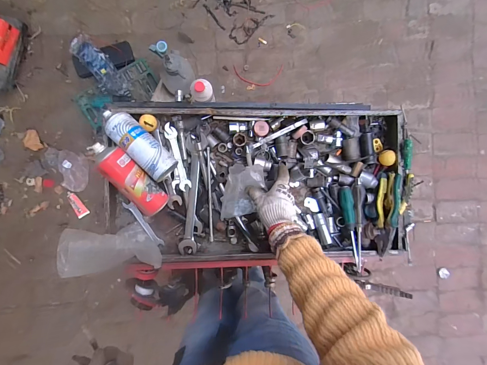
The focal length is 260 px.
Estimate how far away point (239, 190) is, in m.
0.586
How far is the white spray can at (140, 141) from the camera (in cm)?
57.2
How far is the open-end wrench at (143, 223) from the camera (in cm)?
63.8
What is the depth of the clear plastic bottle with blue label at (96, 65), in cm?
126.3
